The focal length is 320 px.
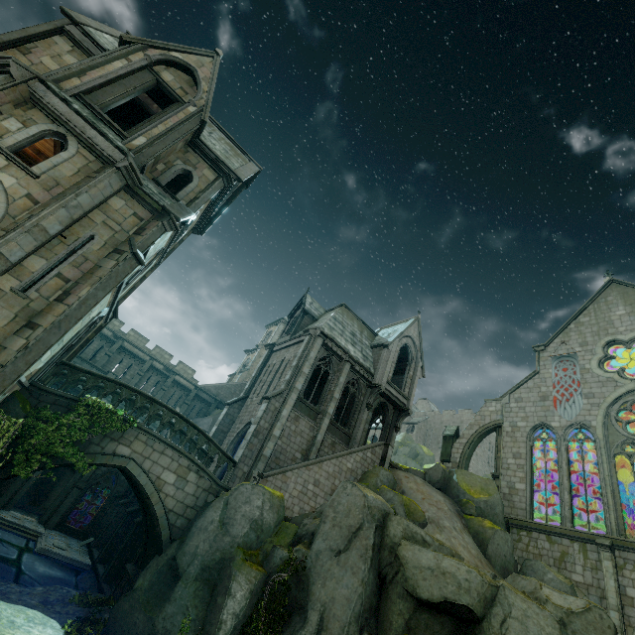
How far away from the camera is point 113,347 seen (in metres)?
32.2

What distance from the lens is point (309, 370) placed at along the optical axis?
23.0 meters

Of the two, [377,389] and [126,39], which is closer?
[126,39]

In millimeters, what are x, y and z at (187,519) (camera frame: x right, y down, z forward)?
(-5673, 8779, 13805)

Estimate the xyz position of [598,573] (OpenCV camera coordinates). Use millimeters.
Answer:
(14909, 13594, 16828)

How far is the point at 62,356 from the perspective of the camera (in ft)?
46.2

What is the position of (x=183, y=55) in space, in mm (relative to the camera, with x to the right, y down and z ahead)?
(-6620, -12921, 15633)

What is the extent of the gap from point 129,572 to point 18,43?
2316cm

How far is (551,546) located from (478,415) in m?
10.2

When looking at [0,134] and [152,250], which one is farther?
[152,250]

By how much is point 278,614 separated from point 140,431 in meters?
8.57

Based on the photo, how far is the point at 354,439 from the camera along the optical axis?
24.3m

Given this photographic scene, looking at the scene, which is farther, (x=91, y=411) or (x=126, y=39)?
(x=126, y=39)

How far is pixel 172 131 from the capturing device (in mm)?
14031

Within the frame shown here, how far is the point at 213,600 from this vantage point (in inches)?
429

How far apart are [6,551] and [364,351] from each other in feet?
84.3

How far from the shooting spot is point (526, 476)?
874 inches

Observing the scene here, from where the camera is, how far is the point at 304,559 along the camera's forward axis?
11695mm

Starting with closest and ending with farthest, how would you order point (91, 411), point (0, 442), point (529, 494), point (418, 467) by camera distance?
point (0, 442), point (91, 411), point (529, 494), point (418, 467)

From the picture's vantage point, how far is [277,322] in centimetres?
5225

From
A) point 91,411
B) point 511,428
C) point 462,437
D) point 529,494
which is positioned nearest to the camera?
point 91,411

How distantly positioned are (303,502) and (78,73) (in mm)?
22209

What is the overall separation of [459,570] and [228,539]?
8246mm
